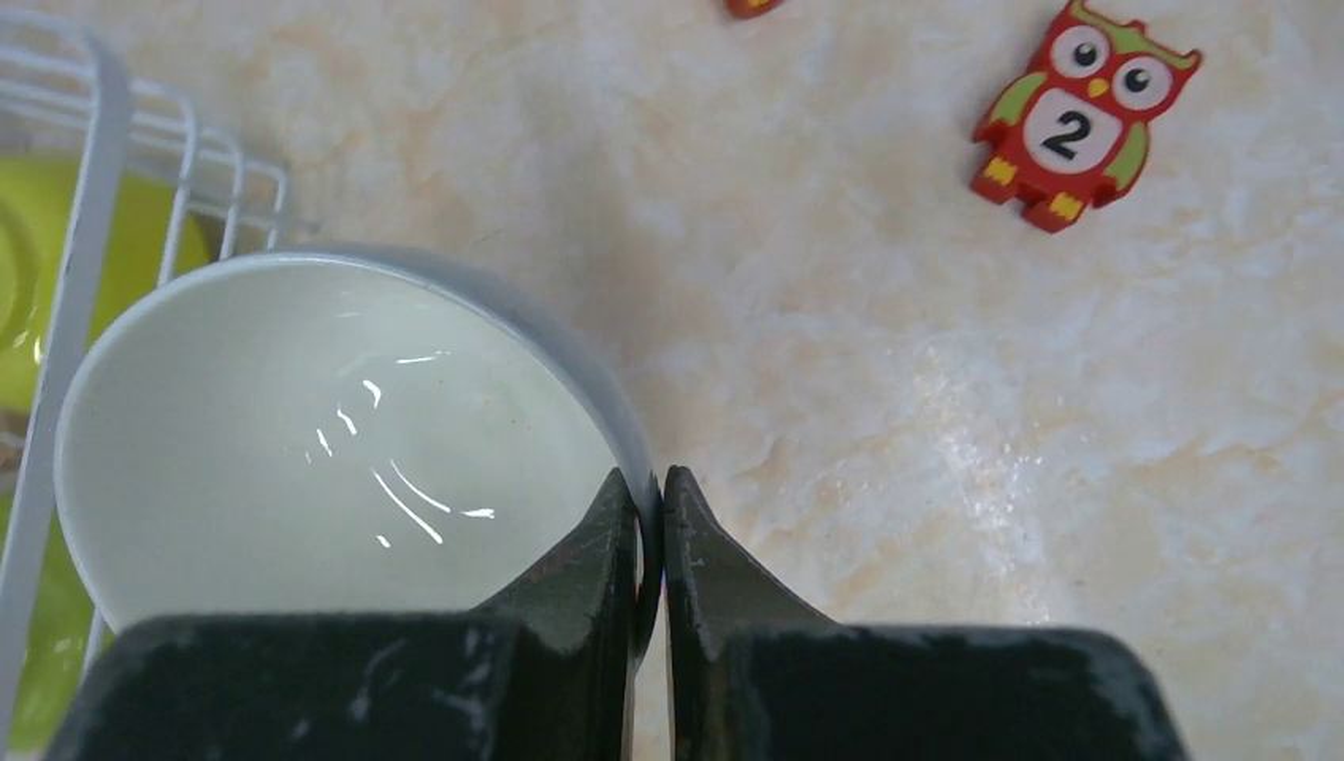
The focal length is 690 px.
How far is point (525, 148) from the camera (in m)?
0.285
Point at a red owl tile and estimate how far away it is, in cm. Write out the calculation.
Position in the image: (1061, 127)
Edge pixels: (1014, 82), (1146, 155)
Span in the image = √((1146 − 1014)² + (155 − 82)²) = 151 px
Real span ≈ 5.0 cm
Distance from the camera = focal length × real span / span in the image = 690 × 5.0 / 151 = 22.8 cm
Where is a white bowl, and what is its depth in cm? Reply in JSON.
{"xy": [347, 432], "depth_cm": 17.1}
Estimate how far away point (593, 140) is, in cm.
28.0
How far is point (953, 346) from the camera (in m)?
0.259
